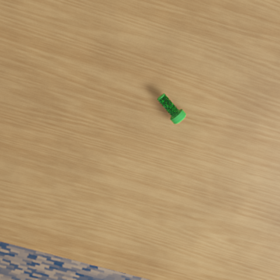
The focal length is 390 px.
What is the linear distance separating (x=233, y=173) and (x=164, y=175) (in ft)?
0.238

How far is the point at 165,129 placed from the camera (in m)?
0.388

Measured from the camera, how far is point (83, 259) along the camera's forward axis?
1.452 ft

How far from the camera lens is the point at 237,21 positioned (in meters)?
0.351

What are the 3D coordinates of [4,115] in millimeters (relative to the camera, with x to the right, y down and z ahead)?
(-135, -24, 389)

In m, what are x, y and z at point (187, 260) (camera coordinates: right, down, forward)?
(0.055, 0.137, 0.438)

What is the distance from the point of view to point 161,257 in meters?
0.438

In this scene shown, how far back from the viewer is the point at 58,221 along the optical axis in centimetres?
42.7

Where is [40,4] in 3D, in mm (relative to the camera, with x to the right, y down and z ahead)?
(-91, -123, 353)

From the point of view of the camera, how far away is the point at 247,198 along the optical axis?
41.0 cm

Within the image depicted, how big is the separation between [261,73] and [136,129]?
0.133m

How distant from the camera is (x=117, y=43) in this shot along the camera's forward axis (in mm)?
362

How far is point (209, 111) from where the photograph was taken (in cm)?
38.0

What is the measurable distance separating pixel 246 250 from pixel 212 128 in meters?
0.150

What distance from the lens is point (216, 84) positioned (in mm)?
371
